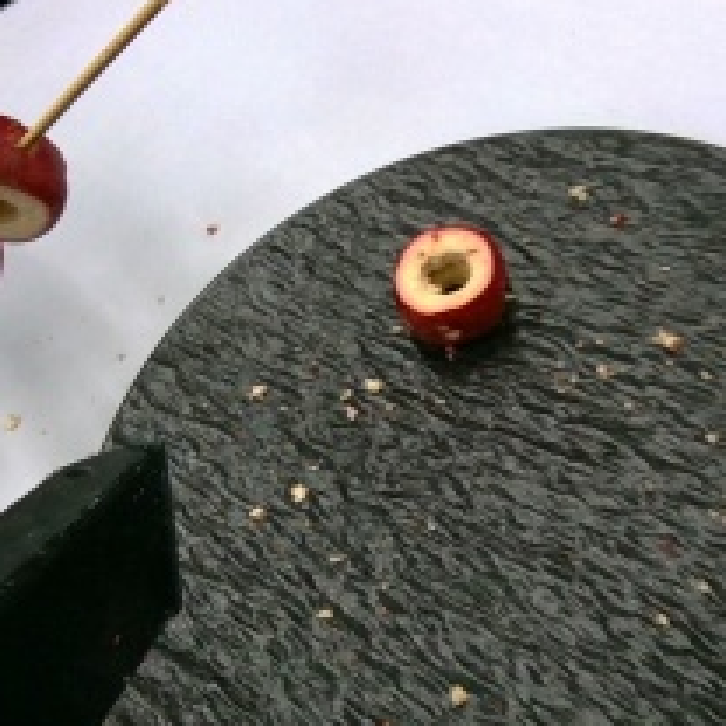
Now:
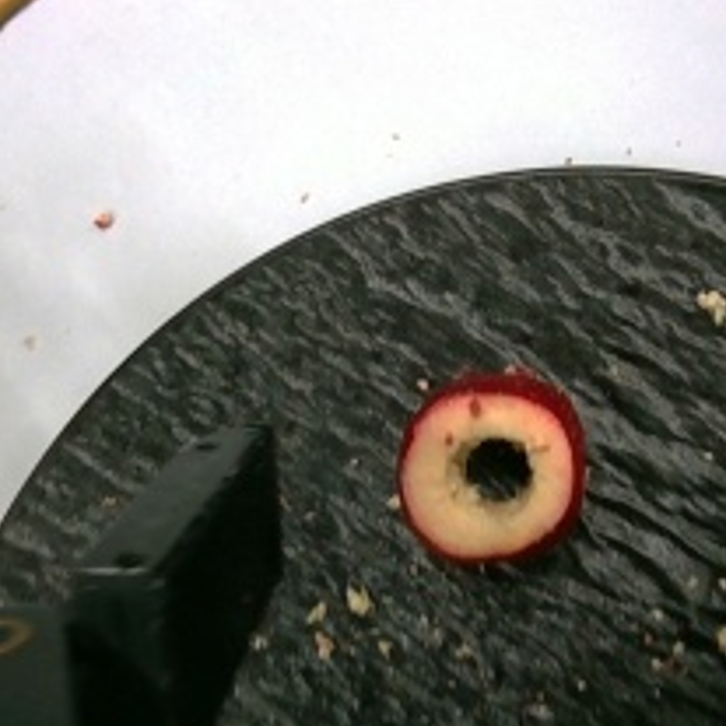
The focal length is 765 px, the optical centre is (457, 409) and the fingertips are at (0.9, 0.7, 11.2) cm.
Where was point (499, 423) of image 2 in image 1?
[449, 242]
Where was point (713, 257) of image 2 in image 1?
[576, 169]
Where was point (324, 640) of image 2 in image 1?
[322, 405]
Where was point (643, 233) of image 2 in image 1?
[535, 163]
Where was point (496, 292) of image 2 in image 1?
[450, 207]
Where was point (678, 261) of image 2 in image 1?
[557, 174]
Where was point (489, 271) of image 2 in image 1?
[446, 196]
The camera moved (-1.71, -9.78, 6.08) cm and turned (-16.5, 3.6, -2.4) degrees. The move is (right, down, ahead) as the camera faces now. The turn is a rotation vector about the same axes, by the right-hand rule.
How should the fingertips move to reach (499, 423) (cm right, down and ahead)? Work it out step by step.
In image 1: (449, 242)
Lens distortion: small
With the camera's turn undone = (449, 242) rotated by (16.5, -3.6, 2.4) degrees = (410, -14)
Disparity in y = -14 − 423 = -437 px
Pixels from centre = -14 − 409 = -423 px
Depth = (focal length × move down − pixels from centre × move ahead) / disparity = (765 × (-9.78) − (-423) × 6.08) / (-437) = (-7481.7 − (-2571.84)) / (-437) = -4909.86 / (-437) = 11.2 cm
Right of the camera = (x − centre x) × depth / focal length = (499 − 457) × 11.2 / 765 = 0.6 cm
Down from the camera = (y − centre y) × depth / focal length = (423 − 409) × 11.2 / 765 = 0.2 cm
Offset = (right, down, depth) − fingertips = (0.6, 0.2, 11.2) − (0.9, 0.7, 11.2) = (-0.3, -0.5, 0.0) cm
Between the fingers? yes
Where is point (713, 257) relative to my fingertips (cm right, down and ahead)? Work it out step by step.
In image 1: (576, 169)
Lens distortion: small
With the camera's turn undone = (576, 169) rotated by (16.5, -3.6, 2.4) degrees = (557, -96)
Disparity in y = -96 − 257 = -353 px
Pixels from centre = -96 − 409 = -505 px
Depth = (focal length × move down − pixels from centre × move ahead) / disparity = (765 × (-9.78) − (-505) × 6.08) / (-353) = (-7481.7 − (-3070.4)) / (-353) = -4411.3 / (-353) = 12.5 cm
Right of the camera = (x − centre x) × depth / focal length = (713 − 457) × 12.5 / 765 = 4.2 cm
Down from the camera = (y − centre y) × depth / focal length = (257 − 409) × 12.5 / 765 = -2.5 cm
Offset = (right, down, depth) − fingertips = (4.2, -2.5, 12.5) − (0.9, 0.7, 11.2) = (3.3, -3.2, 1.3) cm
Between the fingers? no
